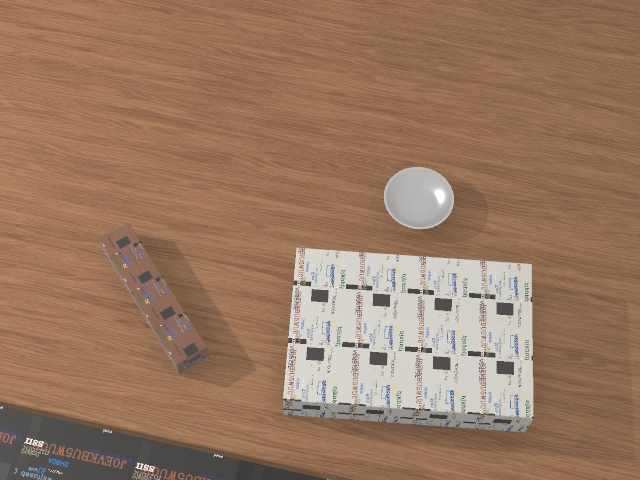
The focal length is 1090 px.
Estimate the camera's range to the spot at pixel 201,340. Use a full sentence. From the lens, the spot at pixel 201,340 is about 4.5 ft away.
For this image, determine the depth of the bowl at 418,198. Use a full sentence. The camera depth at the bowl at 418,198 is 4.9 ft.
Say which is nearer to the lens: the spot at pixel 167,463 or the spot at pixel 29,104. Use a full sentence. Measured from the camera, the closer of the spot at pixel 167,463 and the spot at pixel 29,104 is the spot at pixel 29,104.
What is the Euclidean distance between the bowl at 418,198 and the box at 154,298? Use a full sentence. Measured point to point, the bowl at 418,198 and the box at 154,298 are 1.3 ft apart.
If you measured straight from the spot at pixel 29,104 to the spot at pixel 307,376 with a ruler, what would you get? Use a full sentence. Between the spot at pixel 29,104 and the spot at pixel 307,376, the distance is 1.9 ft.
